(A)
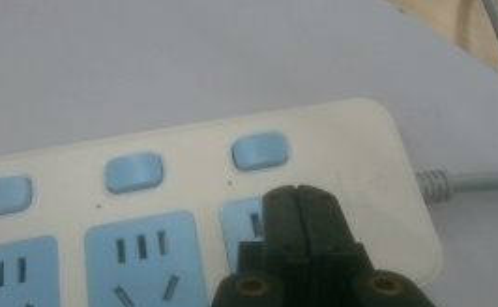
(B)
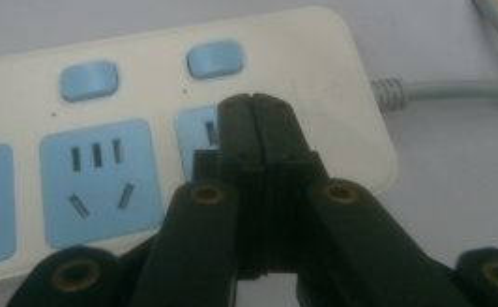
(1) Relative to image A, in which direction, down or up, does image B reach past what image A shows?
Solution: down
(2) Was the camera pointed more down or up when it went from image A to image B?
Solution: down
